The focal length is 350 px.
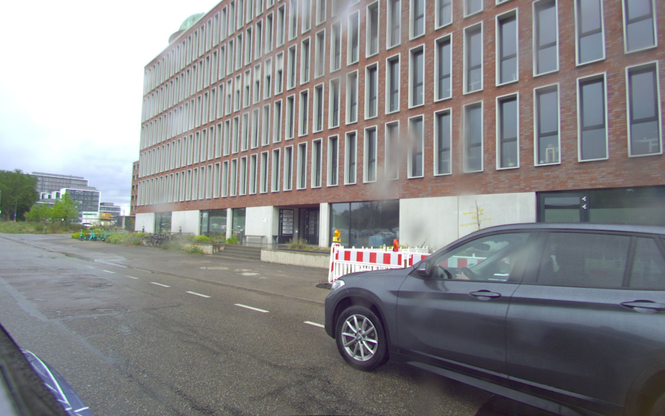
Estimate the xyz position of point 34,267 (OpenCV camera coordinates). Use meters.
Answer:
(-9.81, 1.96, 11.55)

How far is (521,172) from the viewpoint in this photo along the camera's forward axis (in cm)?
1338

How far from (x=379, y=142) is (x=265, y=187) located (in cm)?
1043

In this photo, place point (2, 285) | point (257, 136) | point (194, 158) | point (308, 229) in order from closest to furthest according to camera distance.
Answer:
point (2, 285)
point (308, 229)
point (257, 136)
point (194, 158)

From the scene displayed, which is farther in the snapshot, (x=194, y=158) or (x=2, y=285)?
(x=194, y=158)

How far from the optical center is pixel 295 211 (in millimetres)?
25485

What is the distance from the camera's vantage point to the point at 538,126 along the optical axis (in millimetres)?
13149

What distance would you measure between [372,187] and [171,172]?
1030 inches

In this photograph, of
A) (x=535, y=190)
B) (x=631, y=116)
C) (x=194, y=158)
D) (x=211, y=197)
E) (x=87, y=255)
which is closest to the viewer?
(x=631, y=116)

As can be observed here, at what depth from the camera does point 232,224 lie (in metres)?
27.7

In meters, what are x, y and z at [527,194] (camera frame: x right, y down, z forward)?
(7.61, -0.45, 13.16)

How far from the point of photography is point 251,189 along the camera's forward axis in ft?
85.4

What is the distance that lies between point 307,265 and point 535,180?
31.1 feet

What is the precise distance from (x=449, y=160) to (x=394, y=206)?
10440 millimetres

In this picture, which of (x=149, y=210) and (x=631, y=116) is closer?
(x=631, y=116)

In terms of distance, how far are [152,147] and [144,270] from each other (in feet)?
105

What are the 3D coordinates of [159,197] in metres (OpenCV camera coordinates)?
(-18.48, -1.03, 38.01)

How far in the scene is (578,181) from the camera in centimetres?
1210

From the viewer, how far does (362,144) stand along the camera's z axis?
742 inches

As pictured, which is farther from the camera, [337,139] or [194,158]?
[194,158]

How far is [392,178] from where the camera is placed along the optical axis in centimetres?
1725

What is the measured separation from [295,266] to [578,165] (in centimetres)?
1121

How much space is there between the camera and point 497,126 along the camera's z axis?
45.8ft
